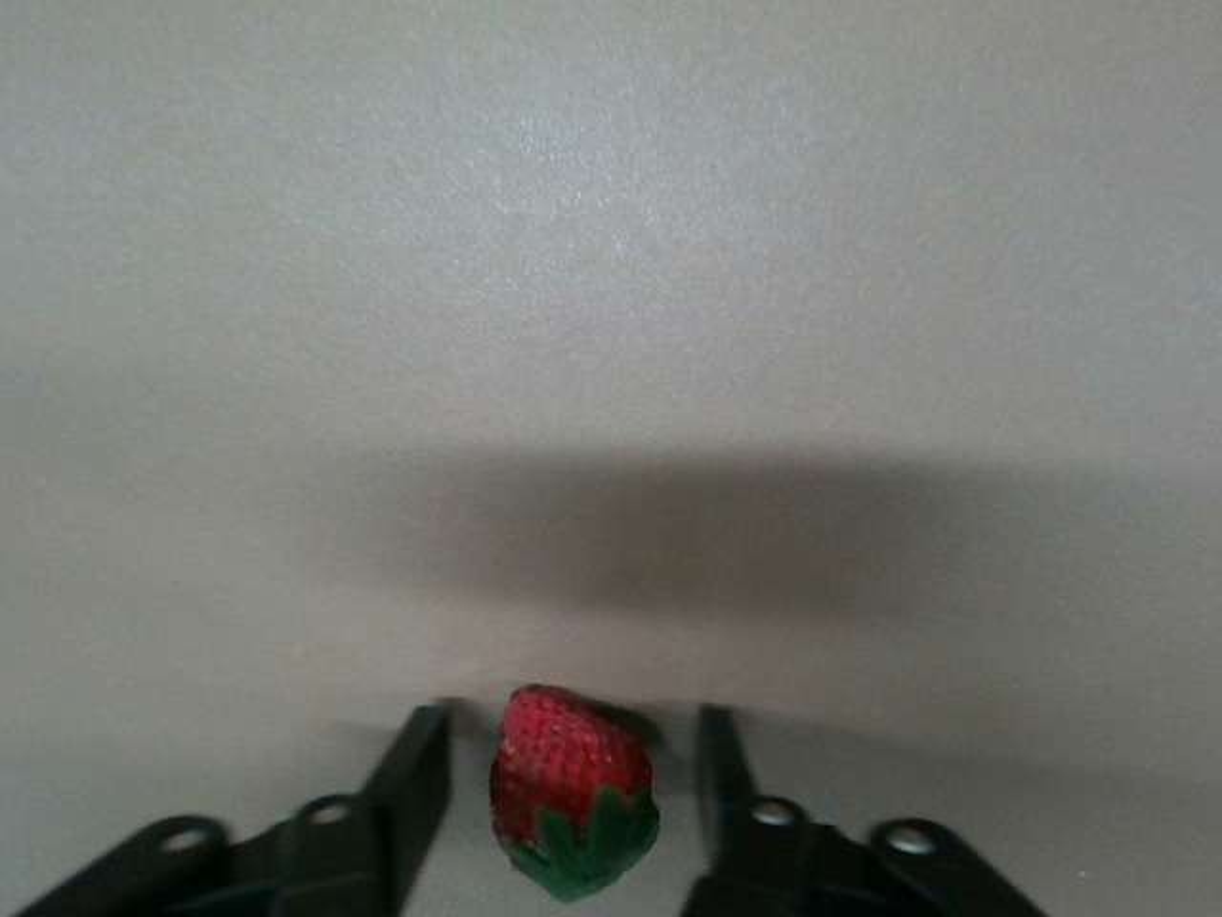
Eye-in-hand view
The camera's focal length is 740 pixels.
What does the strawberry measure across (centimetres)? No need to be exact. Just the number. 3
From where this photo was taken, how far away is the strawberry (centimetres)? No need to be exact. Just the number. 13
